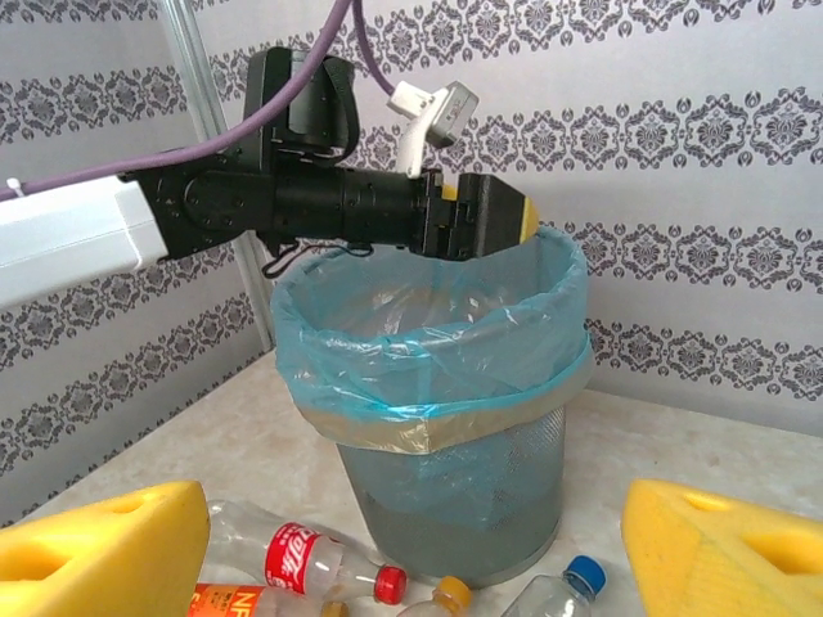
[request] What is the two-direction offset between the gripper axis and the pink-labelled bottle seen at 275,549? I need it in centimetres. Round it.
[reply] left 13, down 33
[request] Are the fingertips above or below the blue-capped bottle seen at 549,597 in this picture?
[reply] above
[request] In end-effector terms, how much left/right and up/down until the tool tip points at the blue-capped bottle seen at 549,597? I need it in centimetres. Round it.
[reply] right 12, down 32
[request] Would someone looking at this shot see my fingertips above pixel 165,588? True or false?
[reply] true
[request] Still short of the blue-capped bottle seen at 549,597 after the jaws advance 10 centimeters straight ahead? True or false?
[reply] true
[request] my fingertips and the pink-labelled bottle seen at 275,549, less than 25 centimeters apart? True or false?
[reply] false
